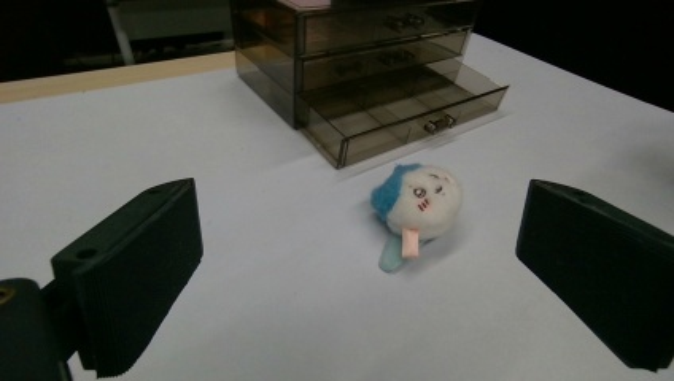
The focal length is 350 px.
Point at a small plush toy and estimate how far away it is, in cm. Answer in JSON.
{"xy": [415, 202], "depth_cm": 22.1}
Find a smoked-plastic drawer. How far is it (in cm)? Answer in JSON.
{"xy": [367, 116], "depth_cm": 35.4}
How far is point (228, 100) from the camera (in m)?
0.35
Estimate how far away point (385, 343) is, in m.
0.18
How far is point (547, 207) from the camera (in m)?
0.09
